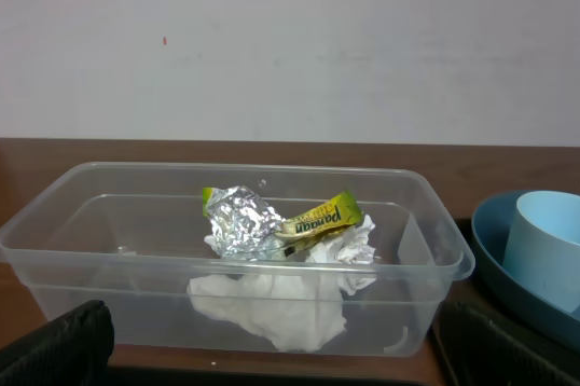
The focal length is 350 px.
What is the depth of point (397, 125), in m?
0.58
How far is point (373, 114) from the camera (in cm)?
57.4
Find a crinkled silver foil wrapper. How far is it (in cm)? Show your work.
Location: (246, 220)
Edges: (212, 224), (282, 222)
Size in the image = sqrt((282 - 212)^2 + (224 - 222)^2) = 70 px
True size: about 6.5 cm
Depth = focal length * true size / size in the image = 350 * 6.5 / 70 = 32.5 cm
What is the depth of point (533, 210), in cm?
28.8
